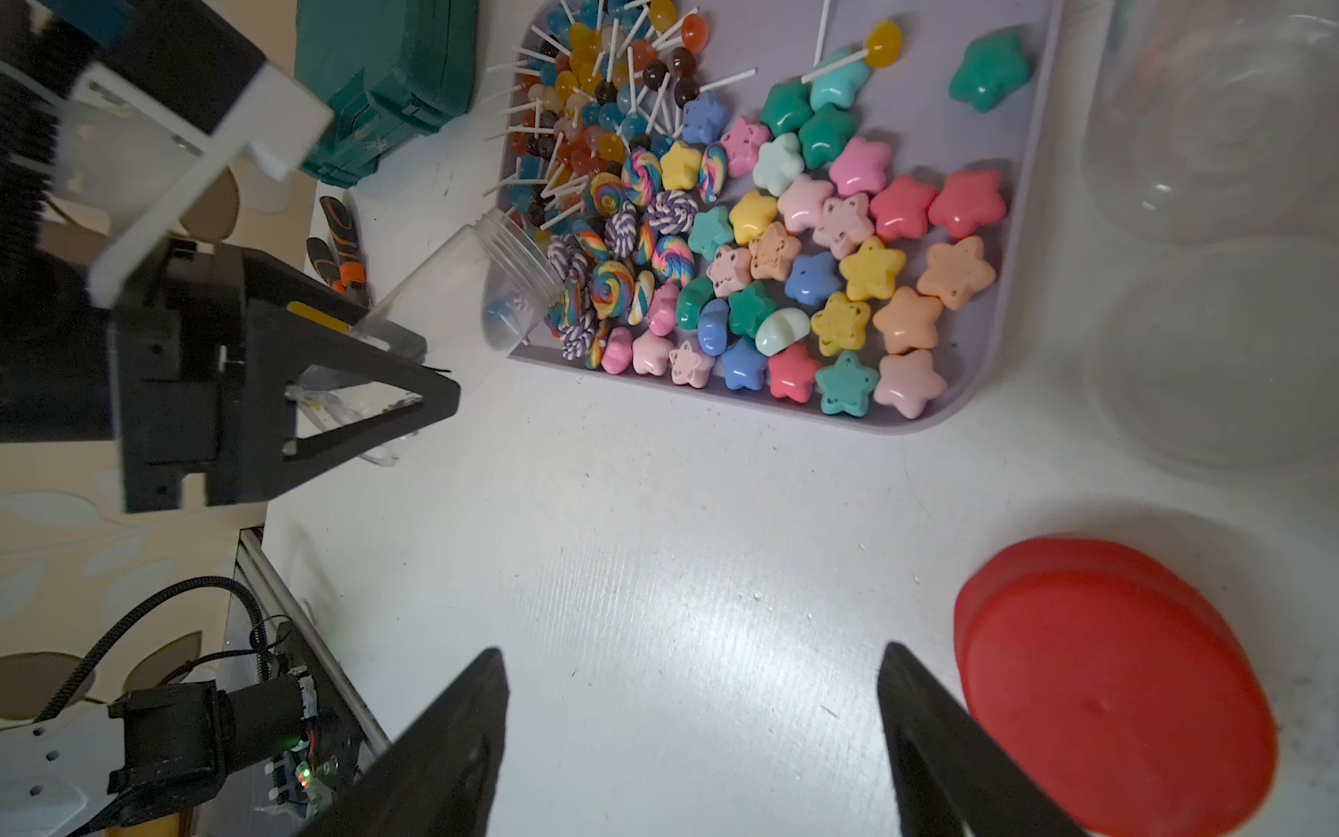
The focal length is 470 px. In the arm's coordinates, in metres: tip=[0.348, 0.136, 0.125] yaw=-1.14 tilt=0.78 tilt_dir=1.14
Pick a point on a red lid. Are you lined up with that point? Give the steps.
Red lid: pixel (1109, 681)
Where the gripper would land if lowered vertically: (838, 568)
Gap right in the picture ≈ 0.078 m
Gap up in the picture ≈ -0.013 m
Picture right, in the arm's axes = (cos(yaw), sin(yaw)) = (cos(-1.14), sin(-1.14)) = (0.418, -0.909)
Picture up, in the arm's axes = (-sin(yaw), cos(yaw)) = (0.909, 0.418)
Move = gap right × picture right + gap up × picture up = 0.078 × (0.418, -0.909) + (-0.013) × (0.909, 0.418) = (0.021, -0.076) m
New position = tip + move = (0.348, 0.136) + (0.021, -0.076) = (0.369, 0.060) m
Distance to move = √(0.021² + (-0.076)²) = 0.079 m
Lined up (within 0.02 m)? 0.079 ≥ 0.02, so no
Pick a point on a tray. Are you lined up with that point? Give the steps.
Tray: pixel (941, 137)
Where the gripper would land if lowered vertically: (838, 568)
Gap right in the picture ≈ 0.045 m
Gap up in the picture ≈ 0.155 m
Picture right, in the arm's axes = (cos(yaw), sin(yaw)) = (cos(-1.14), sin(-1.14)) = (0.418, -0.909)
Picture up, in the arm's axes = (-sin(yaw), cos(yaw)) = (0.909, 0.418)
Move = gap right × picture right + gap up × picture up = 0.045 × (0.418, -0.909) + 0.155 × (0.909, 0.418) = (0.160, 0.024) m
New position = tip + move = (0.348, 0.136) + (0.160, 0.024) = (0.508, 0.160) m
Distance to move = √(0.160² + 0.024²) = 0.162 m
Lined up (within 0.02 m)? 0.162 ≥ 0.02, so no
